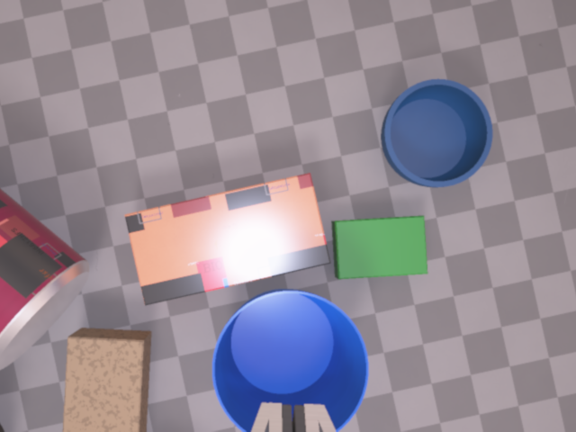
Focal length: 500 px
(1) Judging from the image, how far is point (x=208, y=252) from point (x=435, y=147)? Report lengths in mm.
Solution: 150
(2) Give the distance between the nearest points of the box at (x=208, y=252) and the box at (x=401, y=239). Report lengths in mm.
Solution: 6
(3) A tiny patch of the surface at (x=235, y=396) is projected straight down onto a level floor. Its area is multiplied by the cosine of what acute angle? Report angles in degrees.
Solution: 83
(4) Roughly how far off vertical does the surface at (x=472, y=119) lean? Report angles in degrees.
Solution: 13
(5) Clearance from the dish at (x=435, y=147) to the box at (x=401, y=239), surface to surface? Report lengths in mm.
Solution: 17
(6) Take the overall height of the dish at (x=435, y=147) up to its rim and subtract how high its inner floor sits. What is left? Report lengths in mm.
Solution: 19
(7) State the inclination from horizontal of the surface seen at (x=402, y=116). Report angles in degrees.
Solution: 0
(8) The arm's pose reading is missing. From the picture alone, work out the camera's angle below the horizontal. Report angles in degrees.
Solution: 85
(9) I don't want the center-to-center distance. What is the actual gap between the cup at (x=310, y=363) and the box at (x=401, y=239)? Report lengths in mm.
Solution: 17
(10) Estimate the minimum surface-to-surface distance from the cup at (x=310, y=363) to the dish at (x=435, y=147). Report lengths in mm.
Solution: 84
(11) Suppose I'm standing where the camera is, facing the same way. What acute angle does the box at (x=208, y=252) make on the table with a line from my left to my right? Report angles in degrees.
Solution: 13
